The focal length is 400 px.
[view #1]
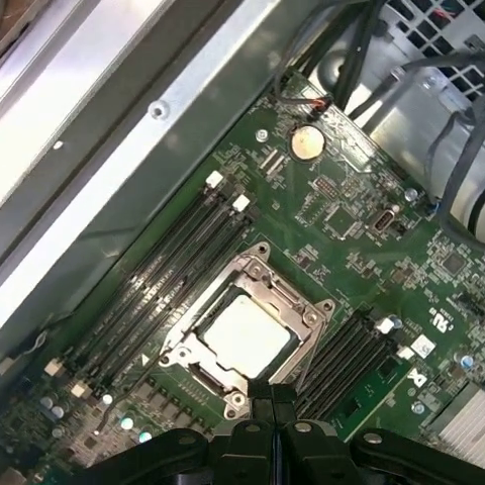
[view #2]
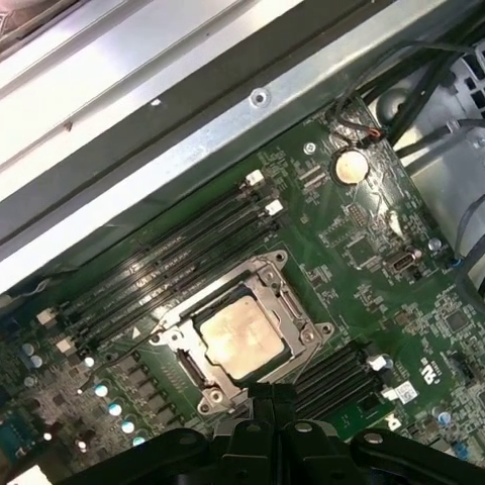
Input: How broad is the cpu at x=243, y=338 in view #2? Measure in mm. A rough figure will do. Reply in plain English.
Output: A grasp on the cpu at x=243, y=338 in view #2 requires a jaw opening of about 44 millimetres.
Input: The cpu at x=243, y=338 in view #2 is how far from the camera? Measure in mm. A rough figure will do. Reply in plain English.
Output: Seen from the camera, the cpu at x=243, y=338 in view #2 lies at a depth of 250 millimetres.
